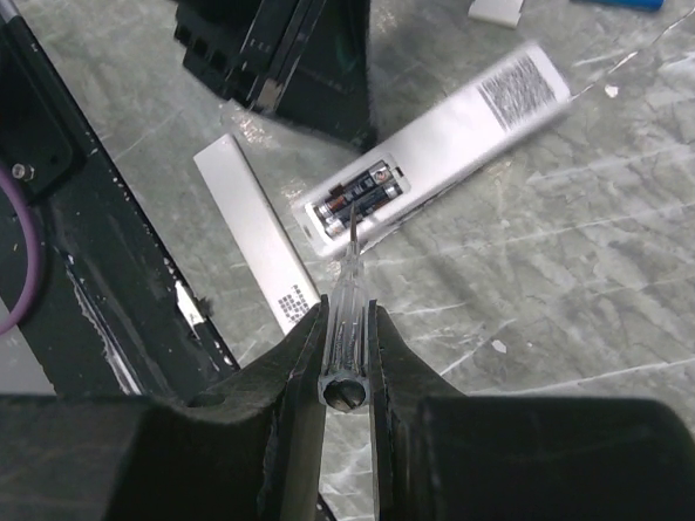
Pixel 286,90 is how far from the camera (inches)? 7.3
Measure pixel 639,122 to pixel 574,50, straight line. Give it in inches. 1.9
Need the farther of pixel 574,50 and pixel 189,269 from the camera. pixel 189,269
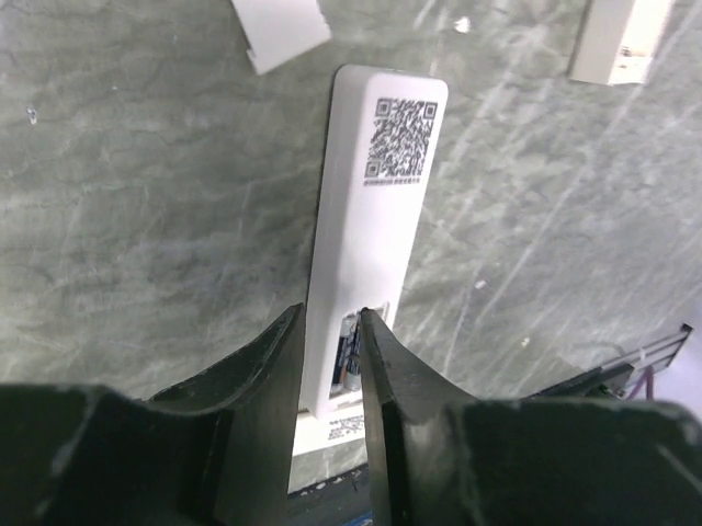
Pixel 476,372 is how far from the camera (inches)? 12.1
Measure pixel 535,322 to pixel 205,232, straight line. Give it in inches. 10.5
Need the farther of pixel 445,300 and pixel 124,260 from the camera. pixel 445,300
